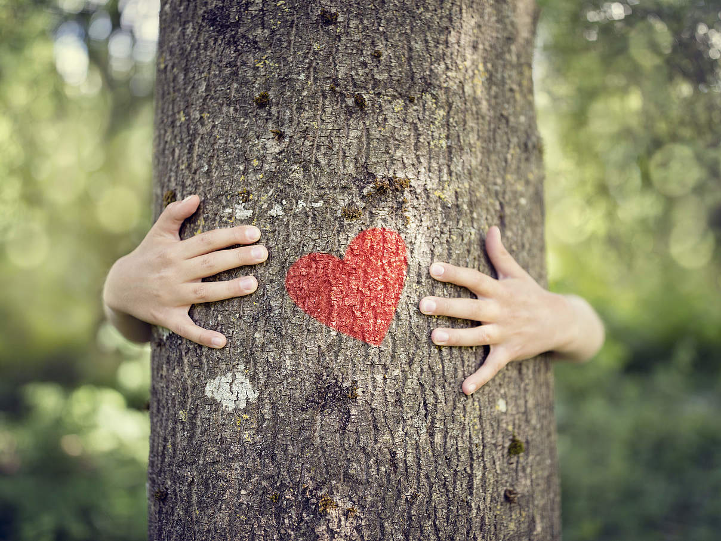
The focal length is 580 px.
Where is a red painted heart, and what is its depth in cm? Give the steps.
Location: (353, 284)
Opposite edges: (300, 306), (406, 264)
Apparent span = √((406 − 300)² + (306 − 264)²) = 114 px
Physical span ≈ 12.0 cm
Depth = focal length × physical span ÷ apparent span = 580 × 12.0 ÷ 114 = 61.1 cm
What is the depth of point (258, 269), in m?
0.608
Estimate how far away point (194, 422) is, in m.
0.618
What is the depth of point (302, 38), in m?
0.618
